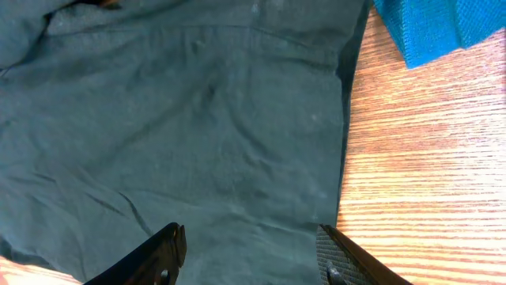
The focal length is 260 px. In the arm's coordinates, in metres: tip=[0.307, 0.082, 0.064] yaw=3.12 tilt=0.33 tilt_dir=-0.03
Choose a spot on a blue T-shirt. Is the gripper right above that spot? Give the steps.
Blue T-shirt: at (439, 24)
Where the gripper would land: (291, 148)
Offset right in the picture ≈ 0.059 m
Offset up in the picture ≈ 0.071 m
Picture right, in the arm's axes = (cos(yaw), sin(yaw)) = (cos(3.12), sin(3.12)) = (-1.000, 0.022)
Picture up, in the arm's axes = (-sin(yaw), cos(yaw)) = (-0.022, -1.000)
Move = offset right · picture right + offset up · picture up = 0.059 · (-1.000, 0.022) + 0.071 · (-0.022, -1.000) = (-0.061, -0.070) m
Target = tip + move = (0.307, 0.082) + (-0.061, -0.070) = (0.246, 0.012) m
Length of the move = √((-0.061)² + (-0.070)²) = 0.093 m
Lined up (within 0.02 m)? 0.093 ≥ 0.02, so no
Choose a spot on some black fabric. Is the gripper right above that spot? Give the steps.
Black fabric: at (198, 119)
Where the gripper would land: (291, 148)
Offset right in the picture ≈ -0.064 m
Offset up in the picture ≈ 0.012 m
Picture right, in the arm's axes = (cos(yaw), sin(yaw)) = (cos(3.12), sin(3.12)) = (-1.000, 0.022)
Picture up, in the arm's axes = (-sin(yaw), cos(yaw)) = (-0.022, -1.000)
Move = offset right · picture right + offset up · picture up = -0.064 · (-1.000, 0.022) + 0.012 · (-0.022, -1.000) = (0.064, -0.013) m
Target = tip + move = (0.307, 0.082) + (0.064, -0.013) = (0.371, 0.069) m
Length of the move = √(0.064² + (-0.013)²) = 0.065 m
Lined up (within 0.02 m)? 0.065 ≥ 0.02, so no
